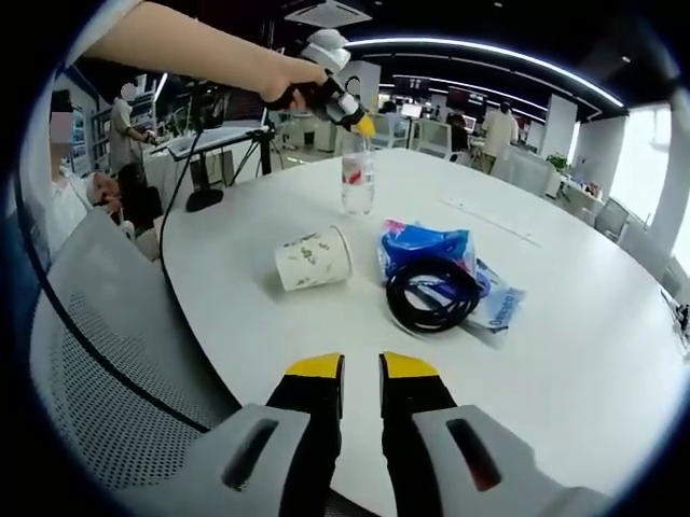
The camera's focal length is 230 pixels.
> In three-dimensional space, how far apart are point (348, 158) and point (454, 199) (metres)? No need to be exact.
They're about 0.35 m apart.
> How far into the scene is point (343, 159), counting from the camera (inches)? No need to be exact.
15 in or so.
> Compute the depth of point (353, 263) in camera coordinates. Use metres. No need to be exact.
It's roughly 0.32 m from the lens.
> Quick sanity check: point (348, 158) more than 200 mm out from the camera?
Yes.
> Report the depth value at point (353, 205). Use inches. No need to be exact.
It's about 16 in away.
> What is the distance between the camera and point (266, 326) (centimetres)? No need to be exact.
Point (266, 326) sits about 22 cm away.
